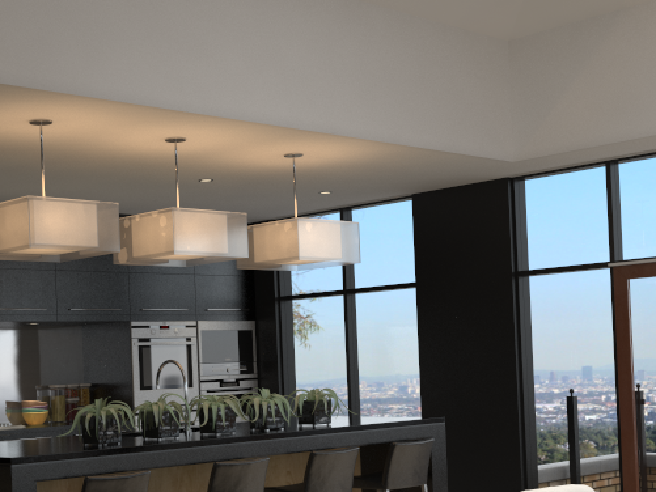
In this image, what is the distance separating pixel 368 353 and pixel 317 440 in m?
3.29

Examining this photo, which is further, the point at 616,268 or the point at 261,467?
the point at 616,268

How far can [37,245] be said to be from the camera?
550 cm

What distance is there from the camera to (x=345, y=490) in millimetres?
6395

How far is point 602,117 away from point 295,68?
2.19 m

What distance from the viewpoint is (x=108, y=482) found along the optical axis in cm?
514

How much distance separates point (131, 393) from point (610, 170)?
406cm

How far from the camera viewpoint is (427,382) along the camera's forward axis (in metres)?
9.07

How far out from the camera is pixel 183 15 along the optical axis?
19.6 feet

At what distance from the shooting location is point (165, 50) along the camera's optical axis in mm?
5863

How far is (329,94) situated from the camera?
6735mm

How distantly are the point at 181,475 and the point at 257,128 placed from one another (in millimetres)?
1974

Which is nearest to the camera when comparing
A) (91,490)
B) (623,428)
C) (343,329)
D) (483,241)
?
(91,490)

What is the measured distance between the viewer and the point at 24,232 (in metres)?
5.51

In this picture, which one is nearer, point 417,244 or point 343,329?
point 417,244

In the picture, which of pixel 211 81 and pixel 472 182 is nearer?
pixel 211 81

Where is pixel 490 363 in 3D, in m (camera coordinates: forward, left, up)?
(8.69, -1.20, -0.87)

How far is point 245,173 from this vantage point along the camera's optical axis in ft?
25.8

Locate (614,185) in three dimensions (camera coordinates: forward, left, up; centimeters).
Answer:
(820, -194, 40)

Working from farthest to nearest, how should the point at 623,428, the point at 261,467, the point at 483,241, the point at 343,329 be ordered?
the point at 343,329
the point at 483,241
the point at 623,428
the point at 261,467

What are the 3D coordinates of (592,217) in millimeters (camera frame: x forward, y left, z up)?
(8309, -1821, 181)

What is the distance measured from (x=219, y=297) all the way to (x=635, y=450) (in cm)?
383

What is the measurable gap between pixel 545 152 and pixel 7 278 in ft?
13.0
